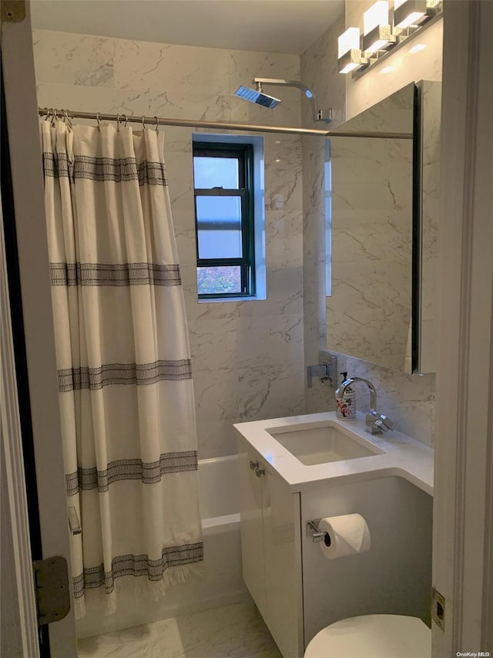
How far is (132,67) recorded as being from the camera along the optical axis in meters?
2.53

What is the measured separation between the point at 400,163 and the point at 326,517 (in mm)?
1270

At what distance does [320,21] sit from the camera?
7.78 feet

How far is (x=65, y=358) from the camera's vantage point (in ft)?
6.13

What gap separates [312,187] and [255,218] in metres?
0.40

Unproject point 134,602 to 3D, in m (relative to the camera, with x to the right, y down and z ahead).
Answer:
(-0.48, 1.17, 2.13)

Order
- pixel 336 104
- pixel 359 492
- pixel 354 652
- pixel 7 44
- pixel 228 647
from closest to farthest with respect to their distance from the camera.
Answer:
pixel 7 44
pixel 354 652
pixel 359 492
pixel 228 647
pixel 336 104

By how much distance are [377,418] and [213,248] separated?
1447 mm

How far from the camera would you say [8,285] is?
671 mm

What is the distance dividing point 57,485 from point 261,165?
2.39 metres

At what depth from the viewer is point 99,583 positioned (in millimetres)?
1987

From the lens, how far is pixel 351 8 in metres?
2.14

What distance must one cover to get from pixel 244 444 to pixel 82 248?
1.00m

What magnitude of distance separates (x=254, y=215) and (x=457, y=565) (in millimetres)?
2415

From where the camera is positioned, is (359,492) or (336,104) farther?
(336,104)

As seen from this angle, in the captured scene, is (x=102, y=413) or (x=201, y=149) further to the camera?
(x=201, y=149)

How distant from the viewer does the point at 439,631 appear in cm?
79

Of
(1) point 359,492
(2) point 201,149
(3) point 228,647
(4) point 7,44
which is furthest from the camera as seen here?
(2) point 201,149

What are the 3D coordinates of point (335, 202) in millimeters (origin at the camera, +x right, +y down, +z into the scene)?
(411, -583, 2305)

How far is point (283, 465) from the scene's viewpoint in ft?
5.69

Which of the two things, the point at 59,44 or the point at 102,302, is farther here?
the point at 59,44

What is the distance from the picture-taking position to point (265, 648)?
78.7 inches

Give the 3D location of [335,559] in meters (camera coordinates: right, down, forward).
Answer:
(0.30, 0.77, 1.66)
